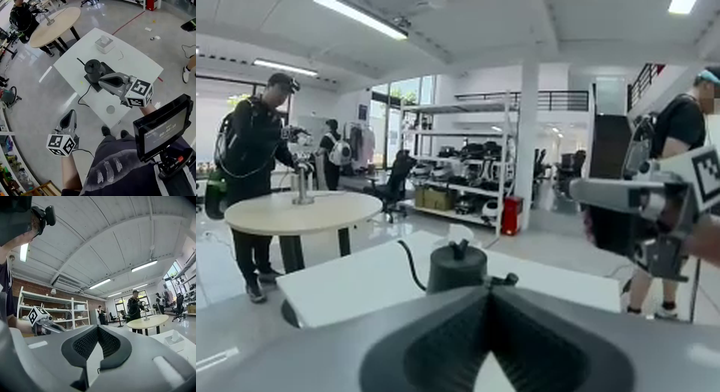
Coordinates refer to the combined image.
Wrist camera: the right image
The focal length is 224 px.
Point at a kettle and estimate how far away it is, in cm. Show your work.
Location: (455, 265)
Edge pixels: (429, 269), (486, 262)
Apparent size = √((486 − 429)² + (269 − 262)²) = 57 px
Real size ≈ 9.6 cm
Depth = focal length × real size / apparent size = 224 × 9.6 / 57 = 37.7 cm
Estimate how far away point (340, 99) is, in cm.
497.3
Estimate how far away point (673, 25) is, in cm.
193.1
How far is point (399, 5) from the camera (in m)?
2.203
